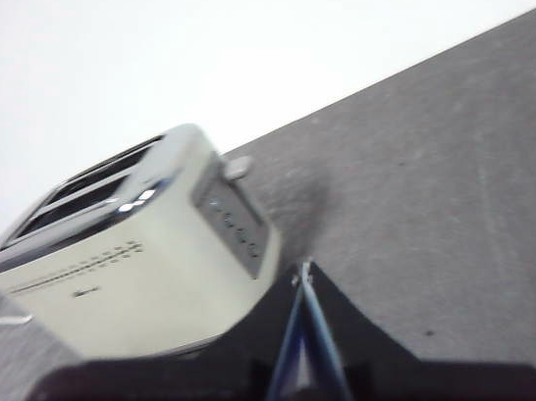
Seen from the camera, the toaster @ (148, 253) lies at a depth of 368 millimeters.
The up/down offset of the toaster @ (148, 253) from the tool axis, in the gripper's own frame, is 111 millimeters down.
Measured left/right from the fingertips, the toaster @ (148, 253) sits 129 millimeters left.
